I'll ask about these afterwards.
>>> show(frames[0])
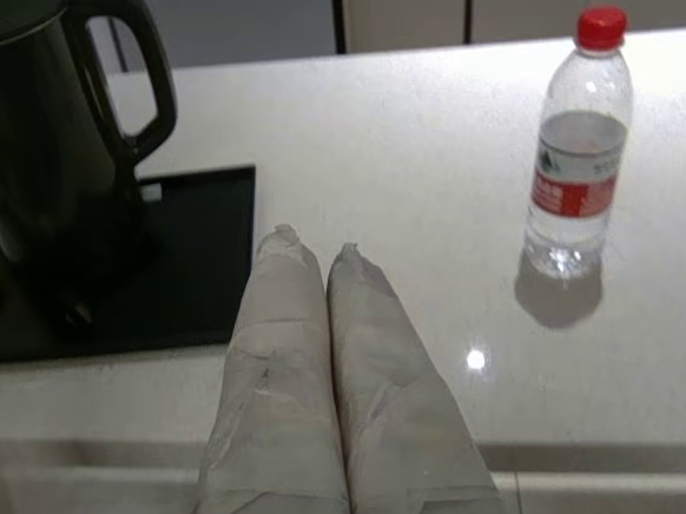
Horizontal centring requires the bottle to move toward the left.
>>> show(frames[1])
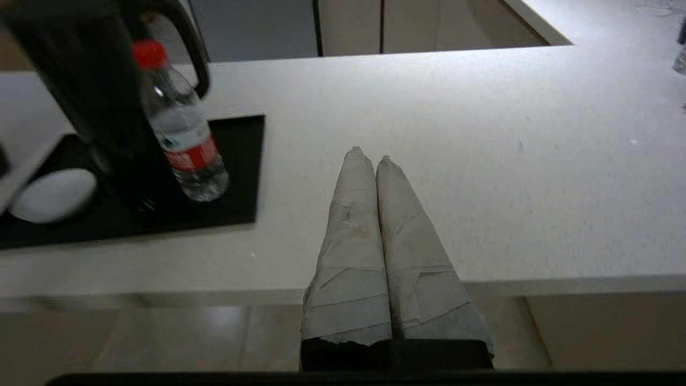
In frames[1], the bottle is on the left.
